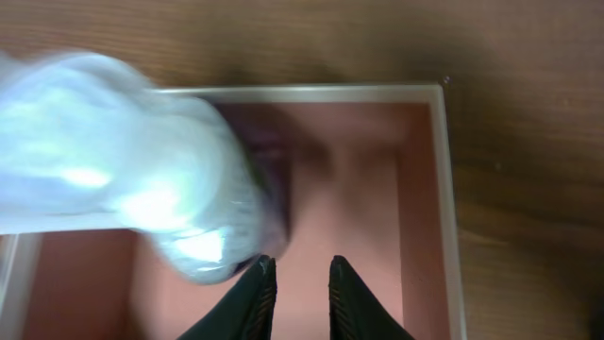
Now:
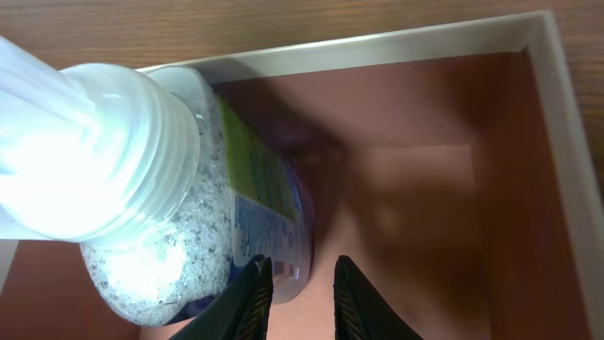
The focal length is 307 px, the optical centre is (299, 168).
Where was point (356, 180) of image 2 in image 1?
[311, 172]
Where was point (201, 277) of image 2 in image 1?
[224, 253]
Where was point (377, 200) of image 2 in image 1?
[327, 188]
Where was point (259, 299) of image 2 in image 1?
on the gripper
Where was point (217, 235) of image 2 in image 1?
[233, 226]
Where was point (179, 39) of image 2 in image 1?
[143, 31]
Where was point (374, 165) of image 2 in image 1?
[325, 160]
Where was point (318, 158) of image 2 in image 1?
[281, 153]
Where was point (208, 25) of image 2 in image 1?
[172, 21]
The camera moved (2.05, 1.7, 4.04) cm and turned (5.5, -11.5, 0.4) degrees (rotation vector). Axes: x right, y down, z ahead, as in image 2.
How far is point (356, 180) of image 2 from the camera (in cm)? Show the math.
Match in image 1: (311, 172)
Lens distortion: small
Without the rotation = (311, 172) rotated by (-5.5, 11.5, -0.4) degrees = (375, 202)
Disparity in y = 202 - 180 = 22 px
Pixels from centre = 202 - 168 = 34 px
Depth = (focal length · move down - pixels from centre · move ahead) / disparity = (307 · 1.7 - 34 · 4.04) / 22 = (521.9 - 137.36) / 22 = 384.54 / 22 = 17.5 cm
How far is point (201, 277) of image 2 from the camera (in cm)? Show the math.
Match in image 1: (224, 253)
Lens distortion: small
Without the rotation = (224, 253) rotated by (-5.5, 11.5, -0.4) degrees = (286, 283)
Disparity in x = 286 - 201 = 85 px
Pixels from centre = 286 - 299 = -13 px
Depth = (focal length · move right - pixels from centre · move ahead) / disparity = (307 · 2.05 - (-13) · 4.04) / 85 = (629.35 - (-52.52)) / 85 = 681.87 / 85 = 8.0 cm
